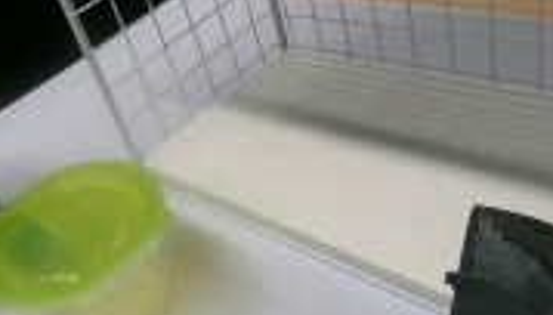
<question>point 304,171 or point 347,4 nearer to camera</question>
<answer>Point 304,171 is nearer.</answer>
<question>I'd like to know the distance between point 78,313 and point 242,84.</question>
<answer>Roughly 23.3 cm.</answer>
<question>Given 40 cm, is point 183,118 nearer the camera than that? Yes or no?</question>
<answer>no</answer>
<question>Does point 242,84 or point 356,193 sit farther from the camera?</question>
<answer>Point 242,84 is more distant.</answer>
